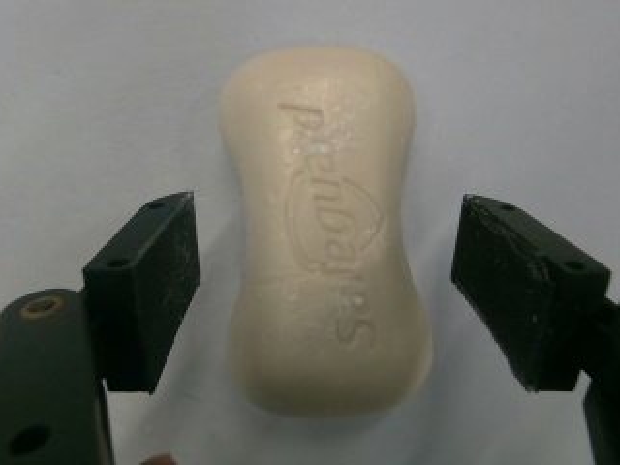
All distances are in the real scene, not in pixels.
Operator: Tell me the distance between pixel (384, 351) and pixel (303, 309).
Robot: 2.1 cm
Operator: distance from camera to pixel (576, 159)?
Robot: 13.6 cm
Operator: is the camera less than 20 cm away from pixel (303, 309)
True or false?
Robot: true
